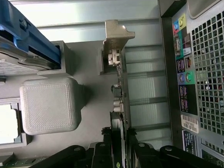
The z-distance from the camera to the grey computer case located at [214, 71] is 144 mm.
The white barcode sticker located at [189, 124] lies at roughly 191 mm from the camera.
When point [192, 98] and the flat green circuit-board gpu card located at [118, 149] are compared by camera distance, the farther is point [192, 98].
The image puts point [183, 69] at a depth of 196 mm.
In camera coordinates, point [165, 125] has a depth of 224 mm.
